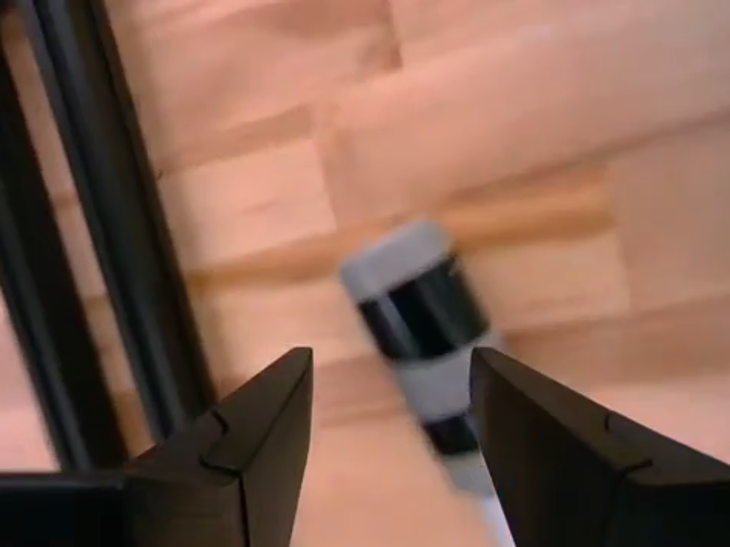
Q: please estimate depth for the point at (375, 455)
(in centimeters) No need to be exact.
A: 18 centimeters
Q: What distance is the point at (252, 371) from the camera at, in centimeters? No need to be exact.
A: 19 centimeters
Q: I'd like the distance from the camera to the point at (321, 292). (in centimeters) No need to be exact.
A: 17 centimeters
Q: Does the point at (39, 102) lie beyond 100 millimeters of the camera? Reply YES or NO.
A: YES
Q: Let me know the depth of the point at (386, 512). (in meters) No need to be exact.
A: 0.18 meters
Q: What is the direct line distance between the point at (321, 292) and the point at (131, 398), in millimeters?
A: 100 millimeters
